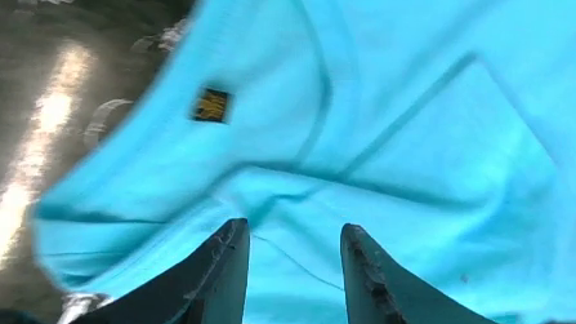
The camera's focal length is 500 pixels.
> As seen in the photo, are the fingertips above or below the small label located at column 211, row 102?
Below.
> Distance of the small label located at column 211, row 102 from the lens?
~9.4 inches.
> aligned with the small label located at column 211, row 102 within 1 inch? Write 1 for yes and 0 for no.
0
